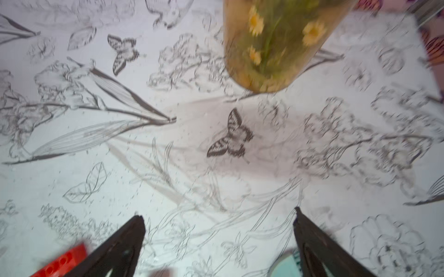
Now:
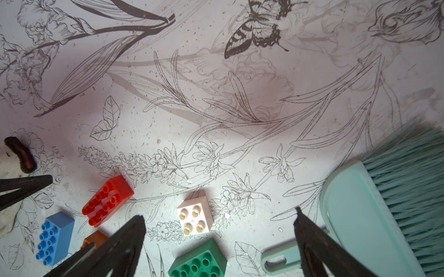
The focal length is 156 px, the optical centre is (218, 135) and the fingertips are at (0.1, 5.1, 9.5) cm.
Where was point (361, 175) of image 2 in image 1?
[292, 267]
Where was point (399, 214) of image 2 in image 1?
out of view
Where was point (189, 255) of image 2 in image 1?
out of view
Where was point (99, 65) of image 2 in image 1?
[100, 134]
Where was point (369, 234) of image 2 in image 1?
out of view
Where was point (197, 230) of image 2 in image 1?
out of view
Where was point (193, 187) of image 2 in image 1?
[158, 266]
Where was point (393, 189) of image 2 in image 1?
out of view
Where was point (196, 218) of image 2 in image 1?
out of view
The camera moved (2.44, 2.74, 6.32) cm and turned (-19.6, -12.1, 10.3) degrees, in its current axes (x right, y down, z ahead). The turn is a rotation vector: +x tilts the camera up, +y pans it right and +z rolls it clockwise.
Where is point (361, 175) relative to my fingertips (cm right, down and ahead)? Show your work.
In image 1: (292, 267)
Lens distortion: small
With the camera's turn undone = (292, 267) rotated by (19.6, 12.1, -10.3) degrees = (335, 189)
Disparity in x = 335 - 361 = -26 px
Pixels from centre = 335 - 218 = 117 px
Depth = (focal length * move right - pixels from centre * move ahead) / disparity = (156 * 2.44 - 117 * 6.32) / (-26) = (380.64 - 739.44) / (-26) = -358.8 / (-26) = 13.8 cm
Right of the camera: about 12.7 cm
Down from the camera: about 3.3 cm
From the fingertips = (right, down, depth) - fingertips = (12.7, 3.3, 13.8) - (0.1, 5.1, 9.5) = (12.6, -1.8, 4.3) cm
Is that point where the fingertips would close? no
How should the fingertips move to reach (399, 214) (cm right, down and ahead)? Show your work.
In image 1: out of view, so can't triangulate
Depth by eye: about 14.1 cm
Right of the camera: about 16.3 cm
Down from the camera: about 6.7 cm
From the fingertips = (right, down, depth) - fingertips = (16.3, 6.7, 14.1) - (0.1, 5.1, 9.5) = (16.2, 1.6, 4.6) cm
Is that point where the fingertips would close? no
